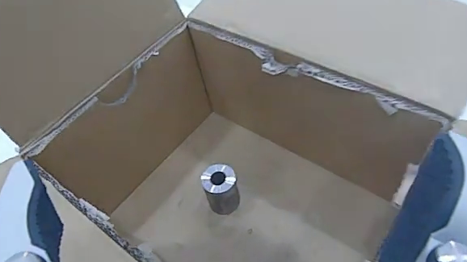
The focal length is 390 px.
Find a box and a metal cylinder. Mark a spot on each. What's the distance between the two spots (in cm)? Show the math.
Box: at (318, 81), depth ≈ 37.6 cm
Metal cylinder: at (217, 178), depth ≈ 43.1 cm
Difference across the image ≈ 14.4 cm
Depth difference = 43.1 - 37.6 = 5.5 cm
Distance = sqrt(difference across the image^2 + depth difference^2) = sqrt(14.4^2 + 5.5^2) = 15.4 cm
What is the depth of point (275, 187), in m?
0.465
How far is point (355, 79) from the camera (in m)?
0.346
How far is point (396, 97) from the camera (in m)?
0.333
